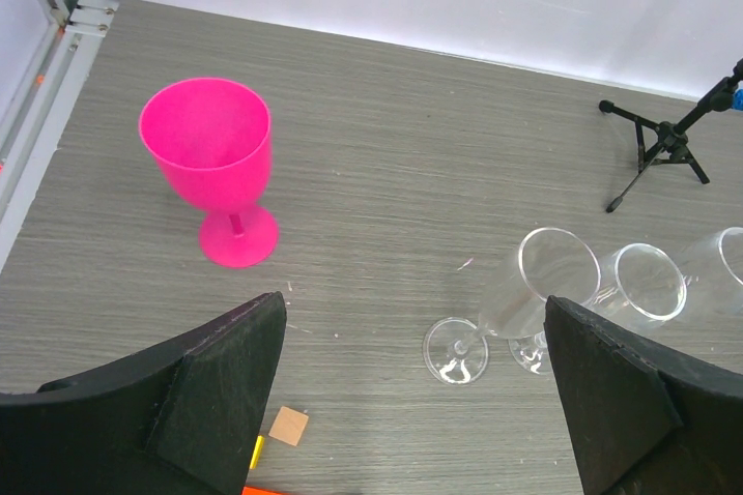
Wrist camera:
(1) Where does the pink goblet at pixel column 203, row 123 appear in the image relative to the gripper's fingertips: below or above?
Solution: above
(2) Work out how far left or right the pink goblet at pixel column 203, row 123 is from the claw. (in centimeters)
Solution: left 16.6 centimeters
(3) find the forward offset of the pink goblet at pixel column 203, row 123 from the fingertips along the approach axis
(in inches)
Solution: 8.5 inches
